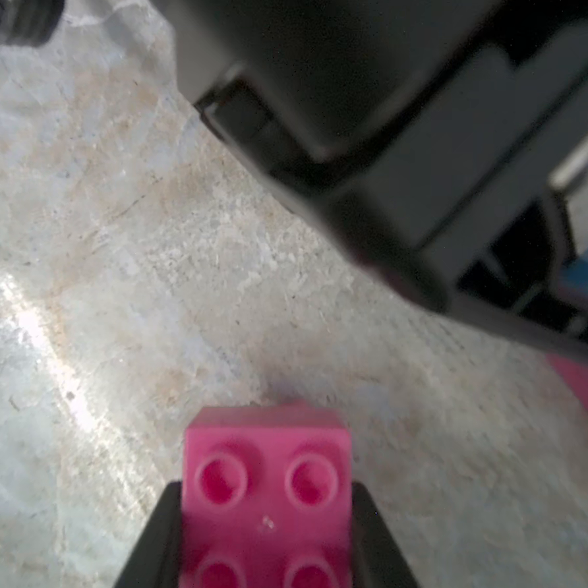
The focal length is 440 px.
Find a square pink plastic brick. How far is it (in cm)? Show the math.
Position in the image: (267, 461)
Endpoints: (182, 511), (351, 511)
Span in the image = 351 - 182 = 169 px
Real span ~ 3.2 cm
Depth = focal length * real span / span in the image = 440 * 3.2 / 169 = 8.3 cm
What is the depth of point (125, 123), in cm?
13.8
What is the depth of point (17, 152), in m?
0.138
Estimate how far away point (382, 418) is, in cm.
12.6
